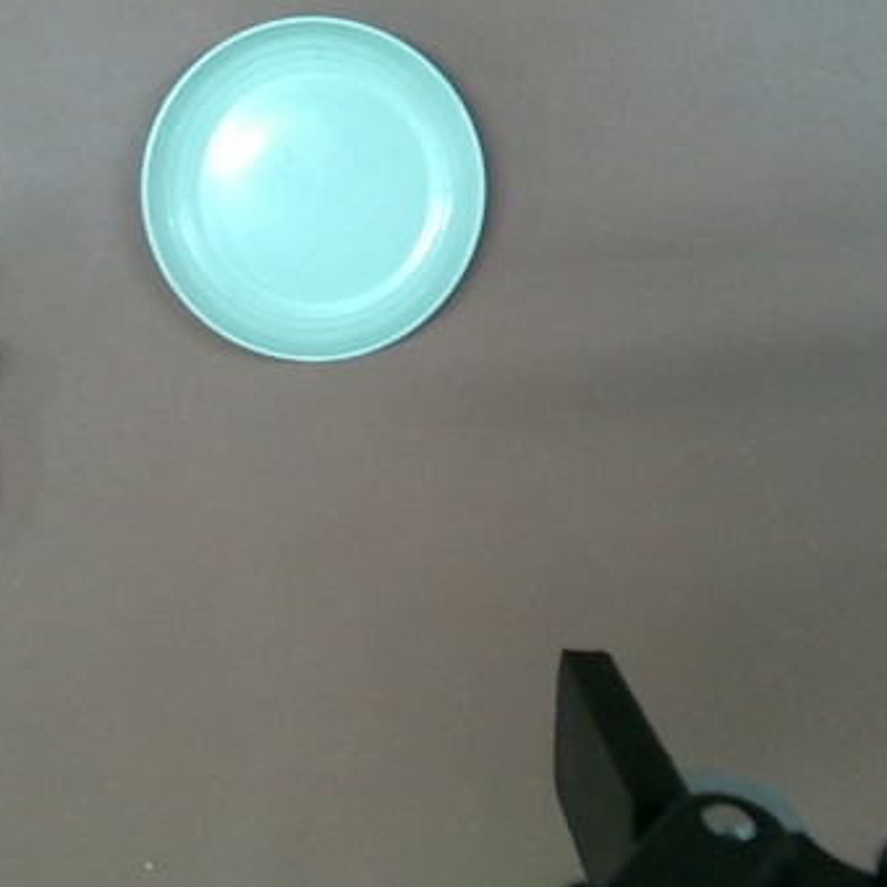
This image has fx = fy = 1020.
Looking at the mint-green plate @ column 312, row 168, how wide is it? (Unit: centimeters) Around 19.9 cm, I'd say.
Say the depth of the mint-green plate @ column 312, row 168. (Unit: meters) The mint-green plate @ column 312, row 168 sits about 0.605 m away.
